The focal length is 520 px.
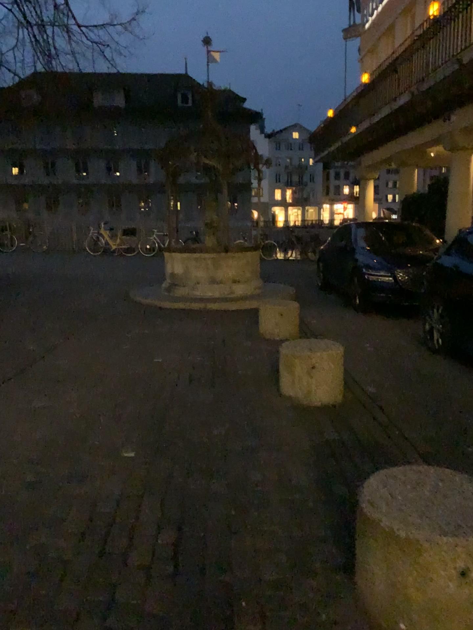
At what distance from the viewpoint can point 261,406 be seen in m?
3.79

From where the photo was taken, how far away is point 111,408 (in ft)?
12.1

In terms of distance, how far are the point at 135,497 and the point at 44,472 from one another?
1.89 ft

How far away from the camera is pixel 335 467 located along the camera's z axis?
280 centimetres

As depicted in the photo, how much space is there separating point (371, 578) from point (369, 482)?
30 centimetres

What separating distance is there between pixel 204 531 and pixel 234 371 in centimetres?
244

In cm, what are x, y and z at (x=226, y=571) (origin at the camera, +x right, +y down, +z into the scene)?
(-3, 99, 197)

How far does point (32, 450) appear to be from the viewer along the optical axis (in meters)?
3.00

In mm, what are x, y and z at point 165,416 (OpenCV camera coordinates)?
(-478, 733, 3545)

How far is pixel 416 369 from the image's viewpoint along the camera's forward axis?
478 cm

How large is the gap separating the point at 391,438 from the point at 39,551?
209 centimetres

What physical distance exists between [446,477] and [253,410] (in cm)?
196

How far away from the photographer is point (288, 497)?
251cm

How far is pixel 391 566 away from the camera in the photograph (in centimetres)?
159

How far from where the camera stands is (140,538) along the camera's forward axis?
2160mm

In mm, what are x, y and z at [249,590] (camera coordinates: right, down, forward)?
(48, 1008, 1860)

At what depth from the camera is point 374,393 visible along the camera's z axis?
13.4ft
